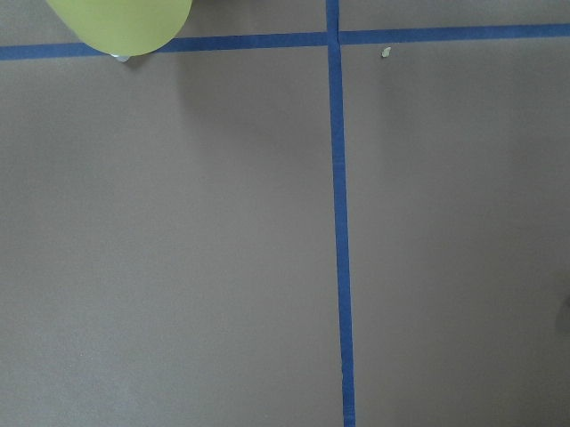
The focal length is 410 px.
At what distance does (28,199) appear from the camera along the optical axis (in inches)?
12.22

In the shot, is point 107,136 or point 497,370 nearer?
point 107,136

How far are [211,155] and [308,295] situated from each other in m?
0.133

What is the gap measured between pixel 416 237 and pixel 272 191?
119 mm

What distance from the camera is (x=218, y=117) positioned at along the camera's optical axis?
311 mm

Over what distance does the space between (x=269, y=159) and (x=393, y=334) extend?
172 mm

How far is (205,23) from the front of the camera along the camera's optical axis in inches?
11.93

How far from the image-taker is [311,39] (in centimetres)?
30.8

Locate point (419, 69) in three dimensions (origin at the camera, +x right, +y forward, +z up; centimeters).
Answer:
(10.2, 31.4, 11.1)

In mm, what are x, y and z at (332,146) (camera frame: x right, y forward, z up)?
(36, 317, 53)

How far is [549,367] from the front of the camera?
0.344 m

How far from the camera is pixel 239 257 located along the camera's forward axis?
32.3 cm

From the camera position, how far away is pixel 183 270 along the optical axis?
322 mm

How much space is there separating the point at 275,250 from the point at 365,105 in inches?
5.15

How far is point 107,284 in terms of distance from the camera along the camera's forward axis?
12.60 inches

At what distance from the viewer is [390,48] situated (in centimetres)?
31.0

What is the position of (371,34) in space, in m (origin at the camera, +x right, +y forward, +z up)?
(0.064, 0.309, 0.136)

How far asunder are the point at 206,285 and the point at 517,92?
0.932 feet

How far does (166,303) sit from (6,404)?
15.2 cm
